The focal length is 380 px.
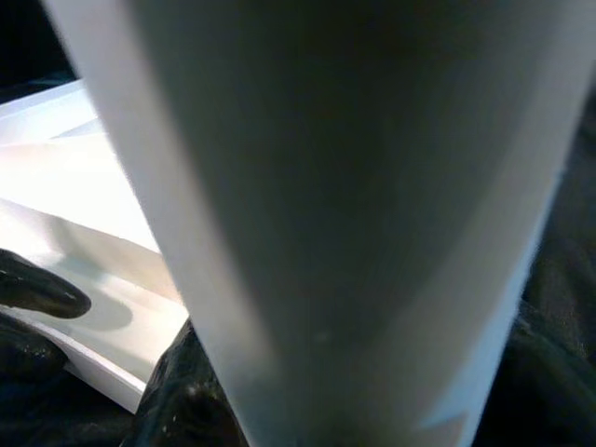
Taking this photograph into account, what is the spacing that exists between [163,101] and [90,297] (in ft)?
0.501

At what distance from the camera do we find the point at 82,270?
0.185 m

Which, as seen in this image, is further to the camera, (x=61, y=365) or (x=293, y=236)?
(x=61, y=365)

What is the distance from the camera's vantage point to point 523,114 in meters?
0.066

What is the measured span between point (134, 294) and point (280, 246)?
14.4 cm

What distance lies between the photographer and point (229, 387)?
0.061 metres

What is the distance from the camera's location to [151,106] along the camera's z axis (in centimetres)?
4.7

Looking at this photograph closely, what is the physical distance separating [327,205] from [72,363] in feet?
0.443

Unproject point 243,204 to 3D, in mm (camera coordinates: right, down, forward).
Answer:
(-7, -2, 47)

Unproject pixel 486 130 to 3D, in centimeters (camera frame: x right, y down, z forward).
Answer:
(2.5, -1.2, 5.0)

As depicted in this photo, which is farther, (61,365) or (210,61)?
(61,365)

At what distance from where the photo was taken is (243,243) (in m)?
0.050

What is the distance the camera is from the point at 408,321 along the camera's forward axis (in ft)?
0.178

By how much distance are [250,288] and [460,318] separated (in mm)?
32

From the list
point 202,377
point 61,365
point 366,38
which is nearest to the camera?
point 366,38

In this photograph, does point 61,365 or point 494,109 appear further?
point 61,365

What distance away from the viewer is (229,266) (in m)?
0.052

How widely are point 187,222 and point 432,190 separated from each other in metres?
0.033

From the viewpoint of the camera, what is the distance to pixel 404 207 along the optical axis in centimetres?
4.8

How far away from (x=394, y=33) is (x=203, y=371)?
5.6 cm

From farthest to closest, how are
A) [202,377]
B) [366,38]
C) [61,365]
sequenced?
[61,365]
[202,377]
[366,38]

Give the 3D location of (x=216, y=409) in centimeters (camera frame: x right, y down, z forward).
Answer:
(-1.3, 3.1, 6.0)

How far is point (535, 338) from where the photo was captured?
6.3 cm
